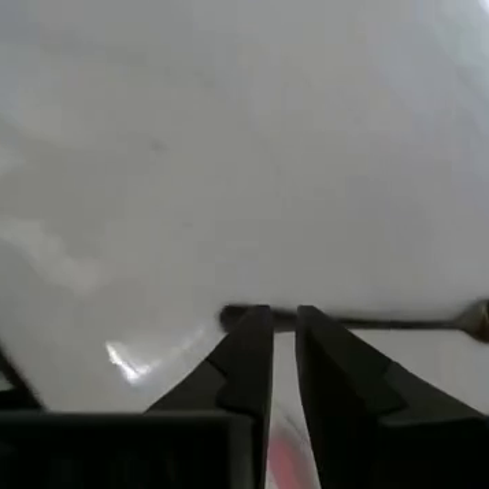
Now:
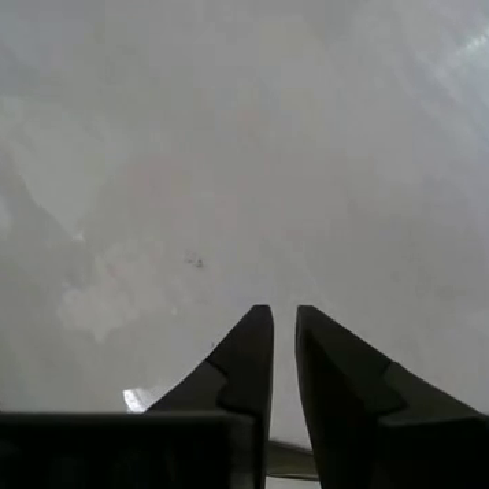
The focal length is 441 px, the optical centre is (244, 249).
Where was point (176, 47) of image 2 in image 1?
out of view
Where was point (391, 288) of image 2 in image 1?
[331, 147]
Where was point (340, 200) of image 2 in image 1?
[283, 71]
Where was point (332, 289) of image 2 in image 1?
[280, 156]
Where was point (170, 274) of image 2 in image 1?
[134, 163]
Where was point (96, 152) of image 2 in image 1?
[54, 52]
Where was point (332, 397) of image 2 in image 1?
on the gripper
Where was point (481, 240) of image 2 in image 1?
[405, 93]
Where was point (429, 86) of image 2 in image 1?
out of view
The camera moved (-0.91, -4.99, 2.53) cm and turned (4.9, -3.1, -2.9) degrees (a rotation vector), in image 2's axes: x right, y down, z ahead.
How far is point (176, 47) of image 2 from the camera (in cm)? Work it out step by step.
In image 1: out of view, so can't triangulate
Estimated depth ≈ 25.3 cm
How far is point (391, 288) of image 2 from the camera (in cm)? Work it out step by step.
In image 1: (331, 147)
Lens distortion: small
Without the rotation = (331, 147) rotated by (-4.9, 3.1, 2.9) degrees = (359, 190)
Disparity in y = 190 - 288 = -98 px
Pixels from centre = 190 - 249 = -59 px
Depth = (focal length * move down - pixels from centre * move ahead) / disparity = (441 * (-4.99) - (-59) * 2.53) / (-98) = (-2200.59 - (-149.27)) / (-98) = -2051.32 / (-98) = 20.9 cm
